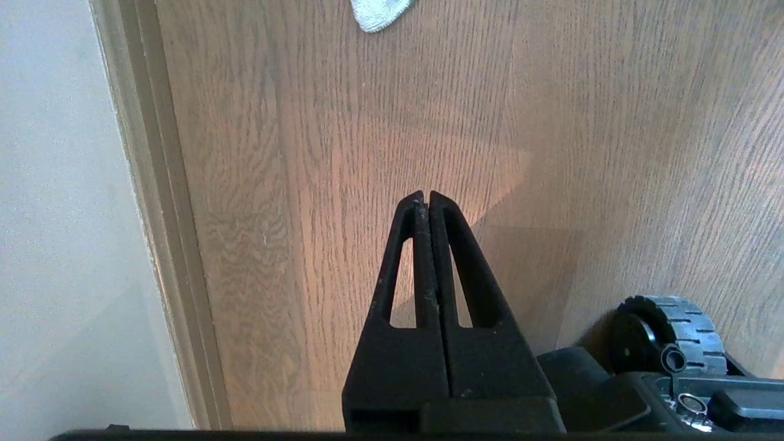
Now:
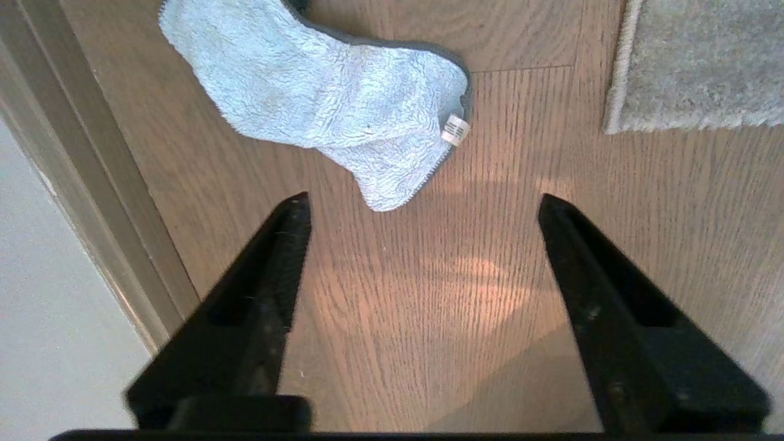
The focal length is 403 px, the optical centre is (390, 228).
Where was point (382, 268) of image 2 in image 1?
[359, 108]
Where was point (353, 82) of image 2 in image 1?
out of view
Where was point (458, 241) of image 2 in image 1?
[429, 82]
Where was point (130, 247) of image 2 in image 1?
[128, 27]
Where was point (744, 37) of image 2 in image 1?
out of view
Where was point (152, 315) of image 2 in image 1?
[135, 106]
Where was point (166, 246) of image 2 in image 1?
[158, 55]
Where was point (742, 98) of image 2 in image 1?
out of view
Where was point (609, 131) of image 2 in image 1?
out of view
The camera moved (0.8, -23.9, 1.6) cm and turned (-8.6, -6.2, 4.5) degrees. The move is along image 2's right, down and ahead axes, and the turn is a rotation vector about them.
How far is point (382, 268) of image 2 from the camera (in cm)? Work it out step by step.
Same point in image 1: (359, 108)
Lens distortion: small
With the camera's turn undone = (359, 108) rotated by (8.6, 6.2, -4.5) degrees = (390, 40)
Disparity in y = 40 - 268 = -228 px
Pixels from centre = 40 - 228 = -188 px
Depth = (focal length * move down - pixels from centre * move ahead) / disparity = (403 * (-23.9) - (-188) * 1.6) / (-228) = (-9631.7 - (-300.8)) / (-228) = -9330.9 / (-228) = 40.9 cm
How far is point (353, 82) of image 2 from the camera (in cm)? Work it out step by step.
Same point in image 1: out of view, so can't triangulate
Depth by eye ~ 27.7 cm
